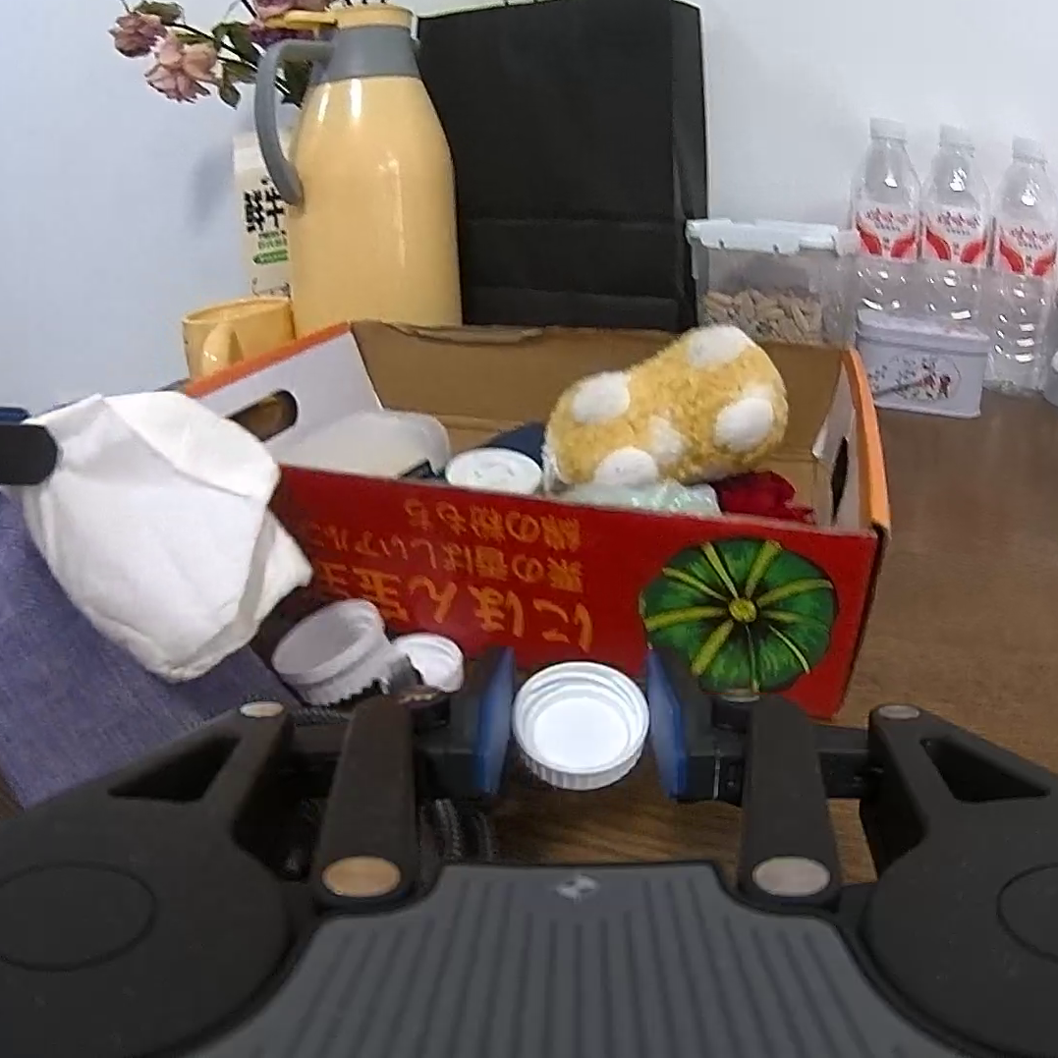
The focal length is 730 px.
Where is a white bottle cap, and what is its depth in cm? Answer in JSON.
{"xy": [581, 718], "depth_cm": 12.7}
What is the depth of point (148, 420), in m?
0.196
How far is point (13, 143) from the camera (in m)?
0.962
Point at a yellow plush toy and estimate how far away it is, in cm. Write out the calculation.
Pixel: (696, 413)
Edges: (547, 428), (784, 392)
Apparent size = √((784 - 547)² + (428 - 392)²) = 240 px
Physical size ≈ 9.5 cm
Distance = focal length · physical size / apparent size = 730 · 9.5 / 240 = 28.9 cm
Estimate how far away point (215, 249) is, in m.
0.869
